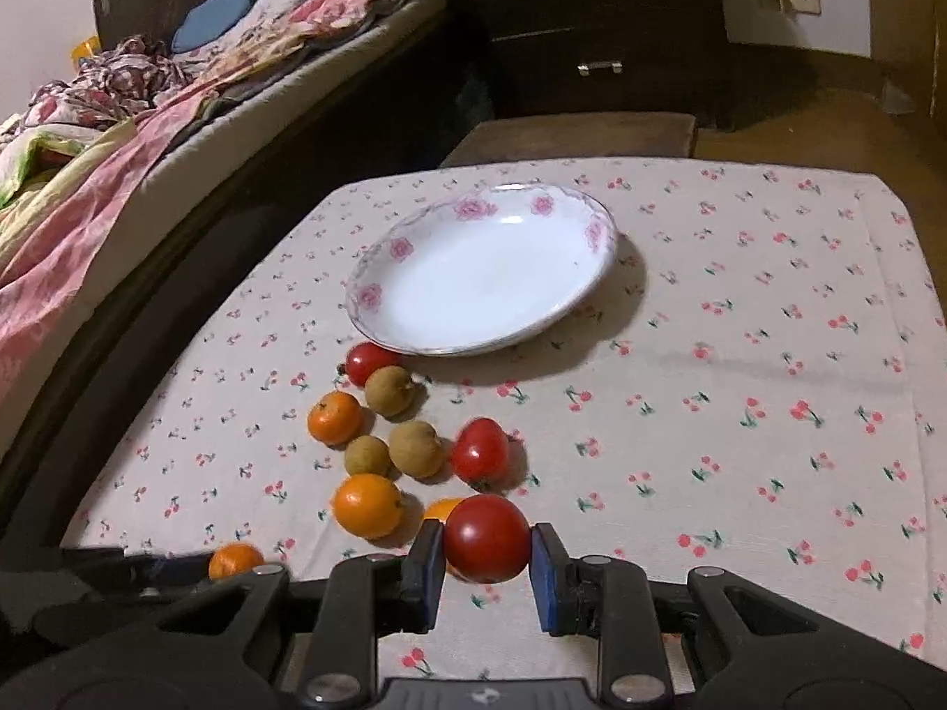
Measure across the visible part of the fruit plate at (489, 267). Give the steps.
Physical size ≈ 18.2 cm
Edges: (349, 314), (615, 228)
Size in pixels = √((615 - 349)² + (314 - 228)²) = 280 px
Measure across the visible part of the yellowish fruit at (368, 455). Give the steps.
Physical size ≈ 2.5 cm
Edges: (344, 454), (389, 456)
Size in pixels = √((389 - 344)² + (456 - 454)²) = 45 px
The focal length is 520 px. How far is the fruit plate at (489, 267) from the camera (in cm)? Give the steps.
Depth = focal length × physical size / size in pixels = 520 × 18.2 / 280 = 33.8 cm
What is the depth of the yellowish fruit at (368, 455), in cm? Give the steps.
Depth = focal length × physical size / size in pixels = 520 × 2.5 / 45 = 28.9 cm
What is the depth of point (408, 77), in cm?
77.9
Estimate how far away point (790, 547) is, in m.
0.20
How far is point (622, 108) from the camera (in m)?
0.97
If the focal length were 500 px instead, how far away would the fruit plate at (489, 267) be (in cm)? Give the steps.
Depth = focal length × physical size / size in pixels = 500 × 18.2 / 280 = 32.5 cm
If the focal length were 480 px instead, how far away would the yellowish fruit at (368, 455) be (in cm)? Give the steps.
Depth = focal length × physical size / size in pixels = 480 × 2.5 / 45 = 26.7 cm
